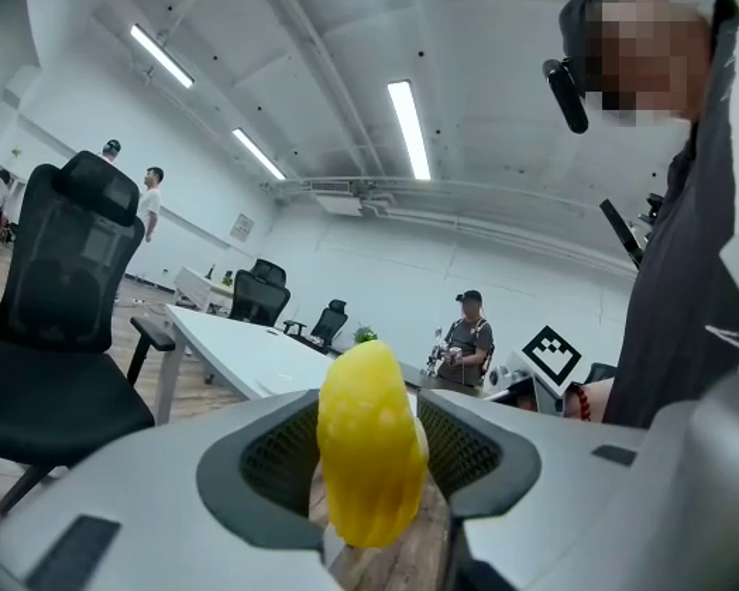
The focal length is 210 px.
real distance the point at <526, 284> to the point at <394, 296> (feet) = 6.4
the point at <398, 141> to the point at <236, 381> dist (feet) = 11.4
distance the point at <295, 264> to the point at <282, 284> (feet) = 8.9
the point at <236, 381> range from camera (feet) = 1.3
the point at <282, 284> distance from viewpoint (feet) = 5.6
